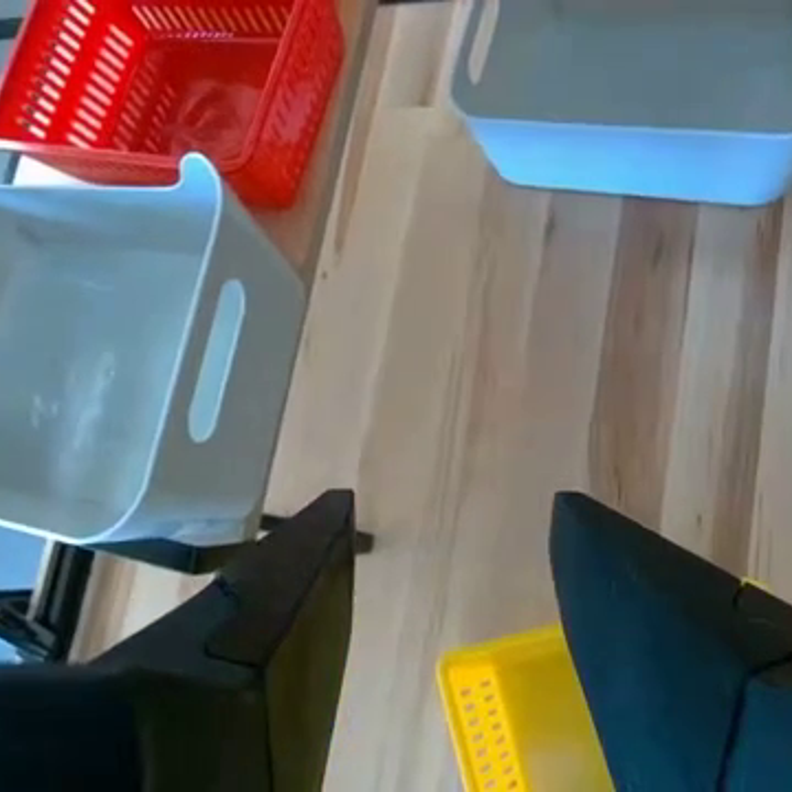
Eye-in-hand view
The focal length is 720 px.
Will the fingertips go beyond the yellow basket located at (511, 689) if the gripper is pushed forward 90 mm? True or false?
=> false
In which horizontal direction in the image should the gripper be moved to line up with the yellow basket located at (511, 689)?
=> right
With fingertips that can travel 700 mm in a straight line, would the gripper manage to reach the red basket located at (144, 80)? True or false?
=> true
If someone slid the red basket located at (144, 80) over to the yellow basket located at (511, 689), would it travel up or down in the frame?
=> down
